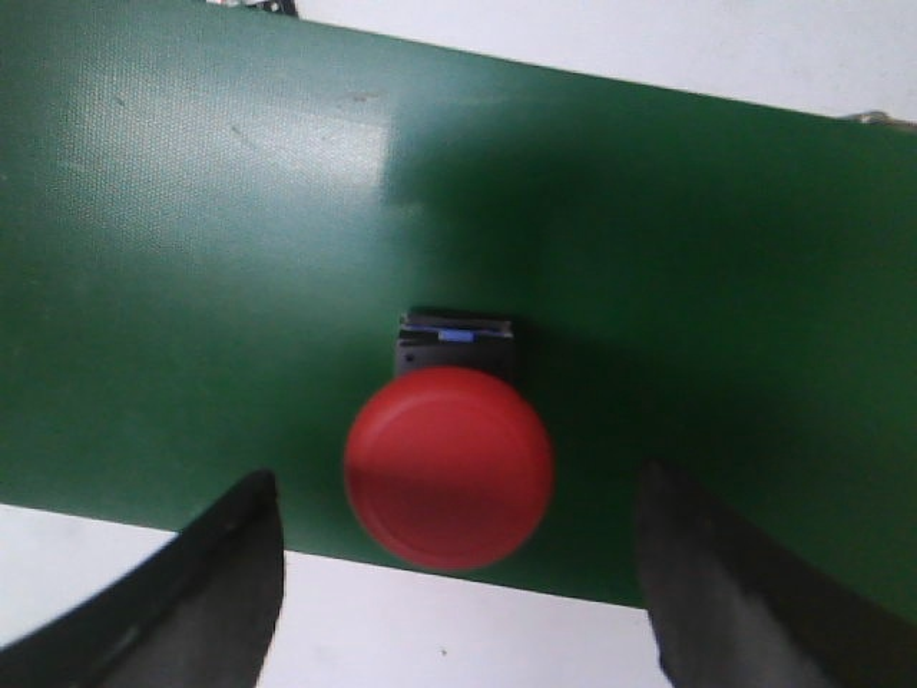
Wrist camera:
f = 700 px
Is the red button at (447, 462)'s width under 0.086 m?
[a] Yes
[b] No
a
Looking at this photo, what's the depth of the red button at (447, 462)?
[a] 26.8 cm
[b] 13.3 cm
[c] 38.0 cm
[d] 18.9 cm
b
